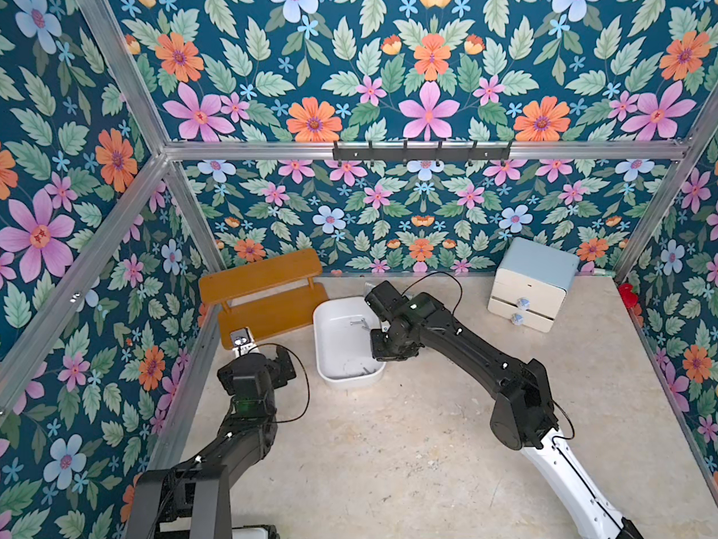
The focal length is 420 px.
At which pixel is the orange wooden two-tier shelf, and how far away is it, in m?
(271, 295), 1.175 m
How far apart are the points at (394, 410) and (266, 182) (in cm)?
63.7
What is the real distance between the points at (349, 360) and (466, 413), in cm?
31.0
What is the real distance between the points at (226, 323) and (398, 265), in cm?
50.7
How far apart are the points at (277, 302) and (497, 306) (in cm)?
60.8
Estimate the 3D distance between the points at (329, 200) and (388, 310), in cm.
43.2
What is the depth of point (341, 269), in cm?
124.7
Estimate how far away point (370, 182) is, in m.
1.034
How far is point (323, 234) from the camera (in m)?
1.153
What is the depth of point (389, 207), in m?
1.095
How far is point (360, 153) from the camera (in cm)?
93.3
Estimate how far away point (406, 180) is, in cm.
103.5
